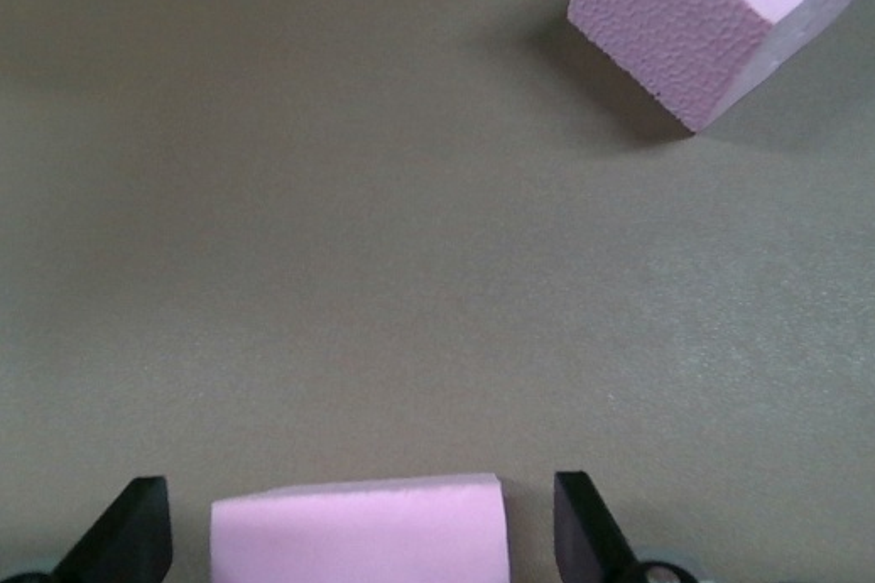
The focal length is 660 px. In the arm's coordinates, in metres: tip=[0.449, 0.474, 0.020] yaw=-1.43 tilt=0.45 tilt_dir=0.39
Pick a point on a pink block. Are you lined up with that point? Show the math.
Pink block: at (379, 563)
Going straight down, the gripper lands at: (364, 482)
Gap right in the picture ≈ 0.009 m
Gap up in the picture ≈ -0.014 m
Picture right, in the arm's axes = (cos(yaw), sin(yaw)) = (cos(-1.43), sin(-1.43)) = (0.140, -0.990)
Picture up, in the arm's axes = (-sin(yaw), cos(yaw)) = (0.990, 0.140)
Move = gap right × picture right + gap up × picture up = 0.009 × (0.140, -0.990) + (-0.014) × (0.990, 0.140) = (-0.013, -0.011) m
New position = tip + move = (0.449, 0.474) + (-0.013, -0.011) = (0.436, 0.463) m
Length of the move = √((-0.013)² + (-0.011)²) = 0.017 m
Lined up (within 0.02 m)? 0.017 < 0.02, so yes
